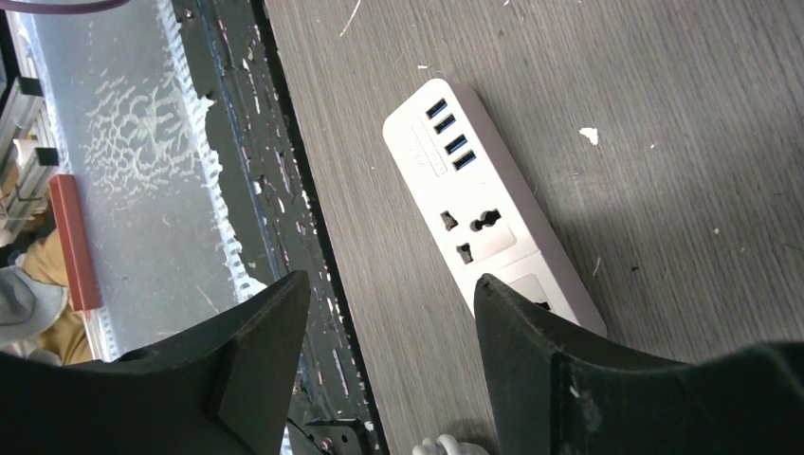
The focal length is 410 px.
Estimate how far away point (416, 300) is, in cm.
27.1
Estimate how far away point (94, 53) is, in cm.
50.9
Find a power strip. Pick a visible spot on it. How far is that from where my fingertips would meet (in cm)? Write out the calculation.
Where the fingertips would meet: pixel (388, 282), depth: about 14.9 cm
Power strip: pixel (486, 222), depth: about 20.7 cm
Forward = object depth - fingertip depth = 20.7 - 14.9 = 5.8 cm
Right of the fingertips: about 4.8 cm
Down from the fingertips: about -2.3 cm
Straight-line distance = sqrt(forward^2 + right^2 + down^2) = sqrt(5.8^2 + 4.8^2 + (-2.3)^2) = 7.9 cm
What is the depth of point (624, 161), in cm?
19.1
